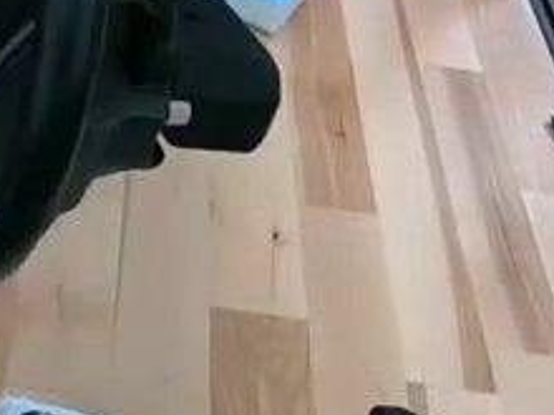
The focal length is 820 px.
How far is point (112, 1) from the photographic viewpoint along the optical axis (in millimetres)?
165

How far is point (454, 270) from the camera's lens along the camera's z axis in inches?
17.30

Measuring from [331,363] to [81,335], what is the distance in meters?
0.11

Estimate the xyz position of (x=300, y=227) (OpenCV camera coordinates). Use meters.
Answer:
(0.010, 0.011, 0.427)

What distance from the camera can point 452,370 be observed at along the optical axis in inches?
15.55

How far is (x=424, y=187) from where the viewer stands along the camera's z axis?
47.7 cm

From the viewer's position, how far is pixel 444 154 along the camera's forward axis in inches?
19.70

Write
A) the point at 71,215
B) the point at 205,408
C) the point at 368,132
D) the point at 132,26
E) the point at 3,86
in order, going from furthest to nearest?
the point at 368,132 → the point at 71,215 → the point at 205,408 → the point at 132,26 → the point at 3,86

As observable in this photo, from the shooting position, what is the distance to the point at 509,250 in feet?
1.51

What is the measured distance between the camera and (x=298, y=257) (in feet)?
1.36

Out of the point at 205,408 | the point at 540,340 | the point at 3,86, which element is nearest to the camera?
the point at 3,86

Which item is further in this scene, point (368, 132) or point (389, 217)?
point (368, 132)

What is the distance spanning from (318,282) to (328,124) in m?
0.12

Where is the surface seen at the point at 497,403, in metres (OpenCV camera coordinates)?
(0.097, 0.090, 0.391)

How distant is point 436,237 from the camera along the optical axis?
453 mm

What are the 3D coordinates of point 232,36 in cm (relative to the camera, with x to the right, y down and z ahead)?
(-1.4, -4.8, 24.1)

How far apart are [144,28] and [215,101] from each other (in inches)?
2.42

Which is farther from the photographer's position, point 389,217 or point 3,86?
point 389,217

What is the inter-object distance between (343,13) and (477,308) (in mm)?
232

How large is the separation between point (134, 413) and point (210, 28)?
0.538 ft

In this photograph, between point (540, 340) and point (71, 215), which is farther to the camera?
point (540, 340)

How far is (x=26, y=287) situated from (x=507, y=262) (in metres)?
0.25

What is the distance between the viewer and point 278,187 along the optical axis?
1.451 feet
